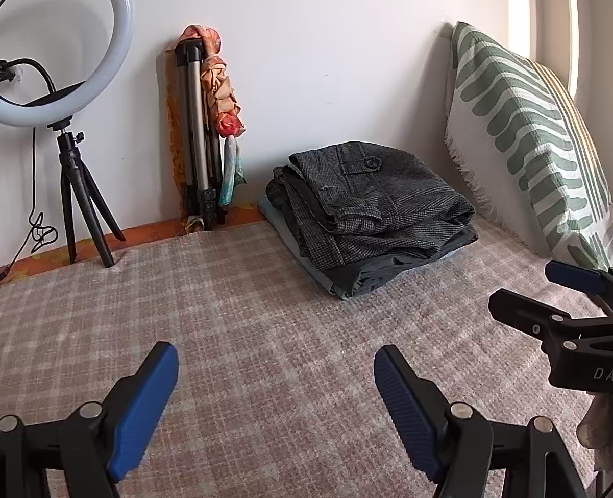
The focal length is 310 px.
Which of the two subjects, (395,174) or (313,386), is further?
(395,174)

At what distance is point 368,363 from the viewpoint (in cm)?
26.8

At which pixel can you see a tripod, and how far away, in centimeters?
(46, 41), 22.9 centimeters

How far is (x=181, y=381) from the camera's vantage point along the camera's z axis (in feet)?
0.782

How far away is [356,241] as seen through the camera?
31.5cm

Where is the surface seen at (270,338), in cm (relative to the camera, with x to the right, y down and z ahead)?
(-3.3, 8.5, 28.9)

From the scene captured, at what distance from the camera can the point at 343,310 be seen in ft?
1.068

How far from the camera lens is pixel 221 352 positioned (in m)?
0.270

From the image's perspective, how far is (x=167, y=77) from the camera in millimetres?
370

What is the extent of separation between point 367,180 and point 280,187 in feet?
0.408

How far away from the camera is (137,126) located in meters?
0.393

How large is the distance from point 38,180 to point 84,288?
8.54 inches

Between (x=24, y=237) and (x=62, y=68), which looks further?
(x=24, y=237)

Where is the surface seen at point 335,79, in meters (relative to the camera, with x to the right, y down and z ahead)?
(0.056, -0.290, 0.482)

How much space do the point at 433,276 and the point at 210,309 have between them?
27.5 centimetres

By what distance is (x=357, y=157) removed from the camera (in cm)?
45.2

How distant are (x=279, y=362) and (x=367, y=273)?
12.0cm

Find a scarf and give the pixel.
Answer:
(216,80)

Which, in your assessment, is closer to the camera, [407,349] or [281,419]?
[281,419]
